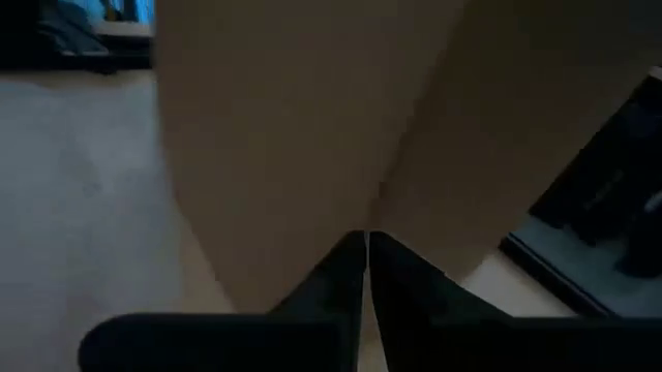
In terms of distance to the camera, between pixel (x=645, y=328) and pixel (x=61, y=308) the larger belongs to pixel (x=61, y=308).
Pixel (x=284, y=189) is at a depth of 15.5 centimetres.
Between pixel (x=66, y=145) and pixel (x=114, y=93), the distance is 14.3 centimetres.
